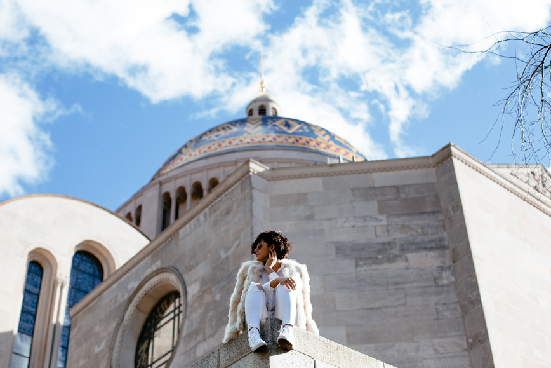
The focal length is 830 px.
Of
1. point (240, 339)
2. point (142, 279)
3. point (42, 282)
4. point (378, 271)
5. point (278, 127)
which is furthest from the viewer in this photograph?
point (278, 127)

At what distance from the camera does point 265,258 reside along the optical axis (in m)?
8.09

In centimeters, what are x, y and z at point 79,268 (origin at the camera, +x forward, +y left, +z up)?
(2469, 584, -252)

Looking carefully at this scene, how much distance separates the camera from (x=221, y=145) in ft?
123

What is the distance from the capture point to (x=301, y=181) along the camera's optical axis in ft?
50.9

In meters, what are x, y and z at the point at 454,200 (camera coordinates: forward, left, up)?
(14.64, -3.14, -0.29)

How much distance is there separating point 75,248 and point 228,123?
52.8 ft

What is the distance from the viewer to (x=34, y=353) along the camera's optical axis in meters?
21.5

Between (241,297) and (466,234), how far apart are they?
7.14 meters

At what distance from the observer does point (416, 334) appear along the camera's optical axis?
43.7 ft

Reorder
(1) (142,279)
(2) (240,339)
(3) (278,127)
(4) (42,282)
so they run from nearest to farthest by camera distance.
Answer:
(2) (240,339) < (1) (142,279) < (4) (42,282) < (3) (278,127)

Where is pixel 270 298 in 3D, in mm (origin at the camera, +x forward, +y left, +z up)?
(7661, 44, -1054)

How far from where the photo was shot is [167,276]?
16449mm

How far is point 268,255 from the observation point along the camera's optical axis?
8.09 meters

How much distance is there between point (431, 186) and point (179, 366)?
5.57 metres

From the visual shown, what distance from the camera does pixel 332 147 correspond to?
38.2 meters

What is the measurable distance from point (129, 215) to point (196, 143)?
459 cm

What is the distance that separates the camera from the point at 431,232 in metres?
14.5

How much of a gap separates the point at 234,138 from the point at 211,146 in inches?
44.8

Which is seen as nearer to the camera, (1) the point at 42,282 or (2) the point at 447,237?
(2) the point at 447,237

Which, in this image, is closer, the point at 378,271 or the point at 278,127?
the point at 378,271

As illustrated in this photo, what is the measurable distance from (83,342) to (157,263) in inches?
113

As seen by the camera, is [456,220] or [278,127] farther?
[278,127]
